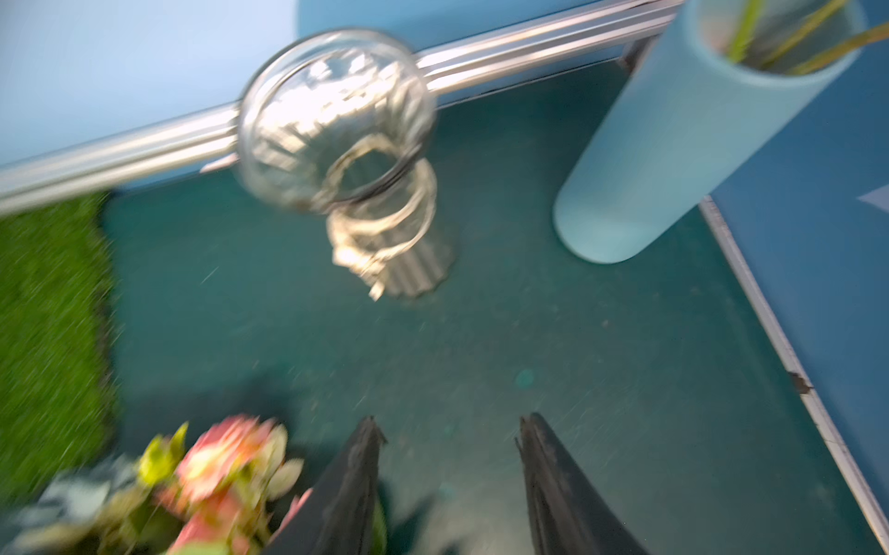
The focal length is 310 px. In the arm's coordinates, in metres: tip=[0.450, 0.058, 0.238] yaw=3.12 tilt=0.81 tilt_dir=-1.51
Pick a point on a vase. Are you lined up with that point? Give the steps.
Vase: at (674, 144)
Going straight down, the gripper lands at: (471, 400)
Error right in the picture ≈ 0.118 m
Error up in the picture ≈ 0.133 m
Picture right, in the arm's axes = (cos(yaw), sin(yaw)) = (cos(3.12), sin(3.12)) = (-1.000, 0.022)
Picture up, in the arm's axes = (-sin(yaw), cos(yaw)) = (-0.022, -1.000)
Move = error right × picture right + error up × picture up = 0.118 × (-1.000, 0.022) + 0.133 × (-0.022, -1.000) = (-0.121, -0.130) m
New position = tip + move = (0.450, 0.058) + (-0.121, -0.130) = (0.329, -0.072) m
Distance to move = √((-0.121)² + (-0.130)²) = 0.178 m
Lined up (within 0.02 m)? 0.178 ≥ 0.02, so no
